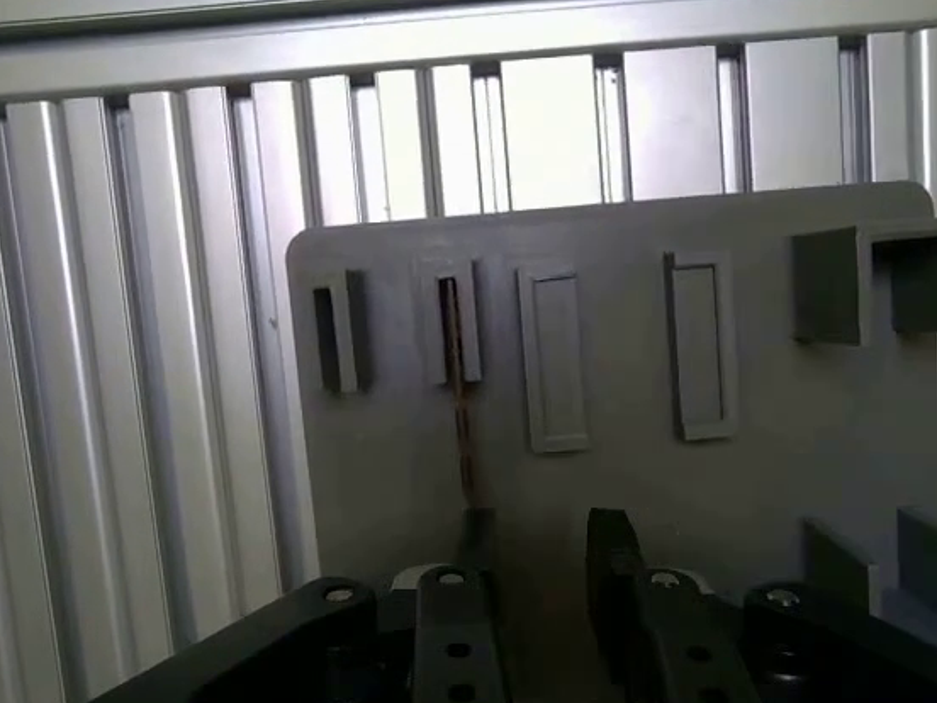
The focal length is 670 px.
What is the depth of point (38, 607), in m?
0.23
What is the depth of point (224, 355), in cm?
22.2
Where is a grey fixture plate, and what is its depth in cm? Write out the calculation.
Location: (830, 433)
Edge pixels: (311, 471), (936, 420)
Size in pixels = sqrt((936 - 311)^2 + (471 - 420)^2) = 627 px
True size: about 20.5 cm
Depth = focal length * true size / size in pixels = 670 * 20.5 / 627 = 21.9 cm
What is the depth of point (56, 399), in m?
0.22
